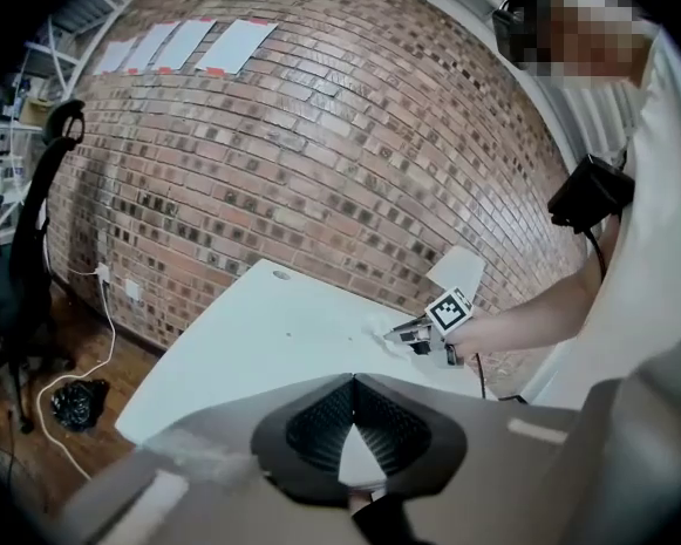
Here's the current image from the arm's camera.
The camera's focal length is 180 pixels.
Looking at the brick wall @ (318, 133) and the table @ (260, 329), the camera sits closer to the table.
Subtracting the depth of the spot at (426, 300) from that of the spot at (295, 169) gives -9.4 in.
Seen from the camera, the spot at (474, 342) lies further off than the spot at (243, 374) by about 2.8 in.
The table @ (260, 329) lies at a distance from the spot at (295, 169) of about 20.6 in.
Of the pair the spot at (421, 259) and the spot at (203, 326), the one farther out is the spot at (421, 259).
